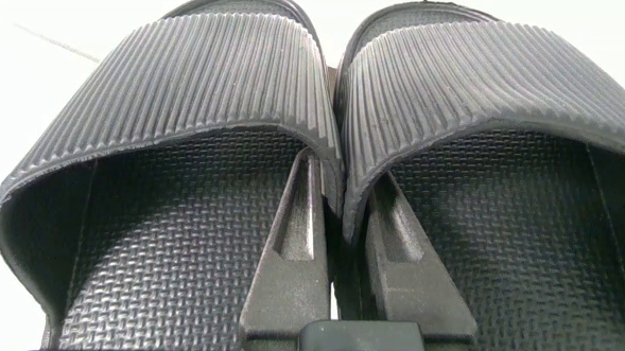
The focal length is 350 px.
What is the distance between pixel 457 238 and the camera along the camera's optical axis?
10.5 cm

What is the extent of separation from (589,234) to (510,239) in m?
0.023

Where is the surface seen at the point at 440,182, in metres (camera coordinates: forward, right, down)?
(0.112, 0.041, 0.002)

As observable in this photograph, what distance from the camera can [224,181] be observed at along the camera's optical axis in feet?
0.359

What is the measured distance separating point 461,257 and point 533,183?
36 mm

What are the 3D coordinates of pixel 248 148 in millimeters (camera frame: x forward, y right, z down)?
(111, -20, -9)

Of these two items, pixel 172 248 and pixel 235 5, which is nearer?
pixel 172 248

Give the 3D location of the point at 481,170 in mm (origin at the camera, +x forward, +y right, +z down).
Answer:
(114, 55, -2)

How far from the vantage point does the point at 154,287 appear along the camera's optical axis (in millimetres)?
95

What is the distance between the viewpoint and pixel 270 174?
111 mm

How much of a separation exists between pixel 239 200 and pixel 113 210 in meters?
0.037

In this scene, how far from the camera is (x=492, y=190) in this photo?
11.2 centimetres

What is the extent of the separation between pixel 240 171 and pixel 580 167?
4.33 inches

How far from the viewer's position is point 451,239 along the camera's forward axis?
4.14 inches

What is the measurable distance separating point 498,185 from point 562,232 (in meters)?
0.022

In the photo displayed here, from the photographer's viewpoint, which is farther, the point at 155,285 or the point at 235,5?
the point at 235,5

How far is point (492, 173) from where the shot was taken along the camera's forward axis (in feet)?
0.373

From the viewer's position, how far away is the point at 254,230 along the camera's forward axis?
0.104 m

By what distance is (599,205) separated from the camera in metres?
0.107

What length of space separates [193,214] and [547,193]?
110mm
